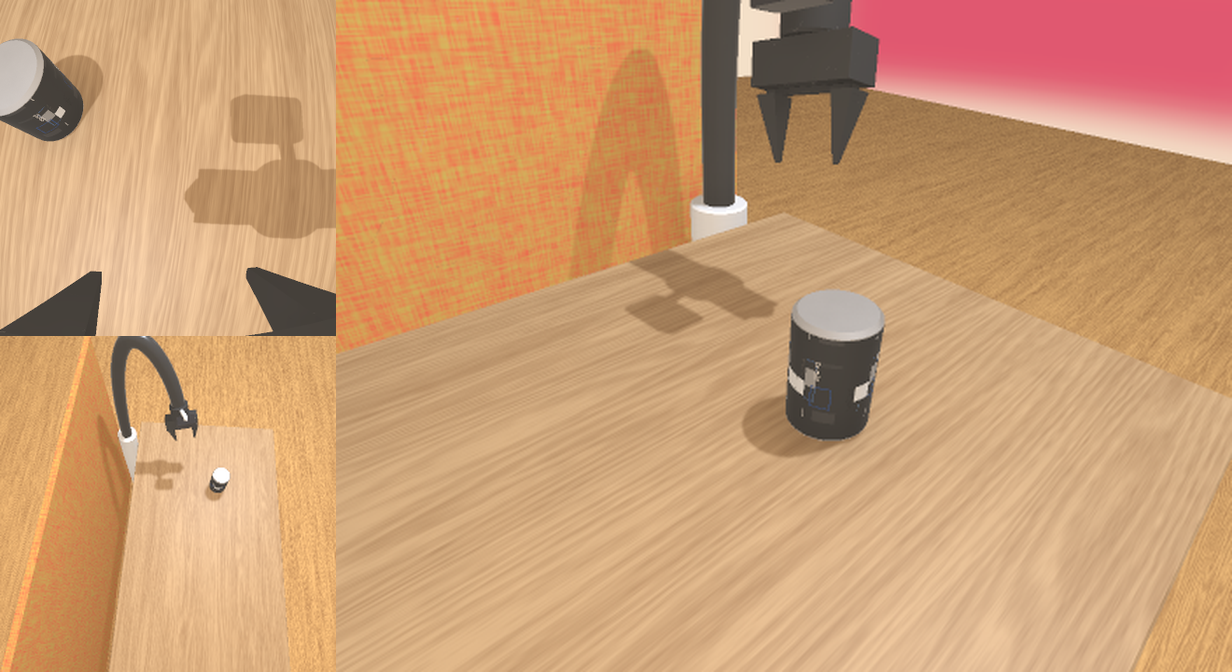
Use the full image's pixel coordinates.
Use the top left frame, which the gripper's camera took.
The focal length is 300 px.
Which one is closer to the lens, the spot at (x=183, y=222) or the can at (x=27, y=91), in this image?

the can at (x=27, y=91)

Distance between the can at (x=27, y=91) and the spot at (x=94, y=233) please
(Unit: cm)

about 16.3 cm

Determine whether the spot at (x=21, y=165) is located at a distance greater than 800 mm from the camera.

no

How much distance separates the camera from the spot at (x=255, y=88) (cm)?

about 31.3 cm

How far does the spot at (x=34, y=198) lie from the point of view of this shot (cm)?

about 31.1 cm

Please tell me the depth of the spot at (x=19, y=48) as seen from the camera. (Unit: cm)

about 21.6 cm

